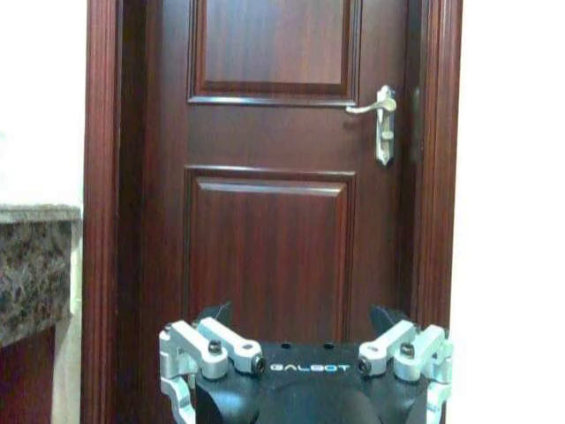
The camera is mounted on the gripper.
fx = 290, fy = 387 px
How far does the spot at pixel (328, 364) sit from the spot at pixel (425, 75) (inches)? Number only.
Answer:
25.5
What depth does the camera see the spot at pixel (184, 203) at (inches)? Number only.
Answer:
30.7
What distance separates the spot at pixel (333, 58) from the camera (inches)? Number only.
Answer:
29.6
How far back from the lens is the spot at pixel (425, 75) (inches)? Number only.
Answer:
24.9
Could you work out the distance between the spot at pixel (530, 324) and the spot at pixel (479, 134) (inches)? Number only.
Answer:
12.9
Looking at this photo, would you say the spot at pixel (530, 324) is nearer to the camera than the spot at pixel (328, 364)? Write 1 for yes and 0 for no.
Answer:
0
Estimate how far from the lens the spot at pixel (484, 281) is. I need it in inches. Number only.
Answer:
24.7
Give me the depth of the spot at pixel (479, 134). I need it in inches. Number only.
Answer:
24.7
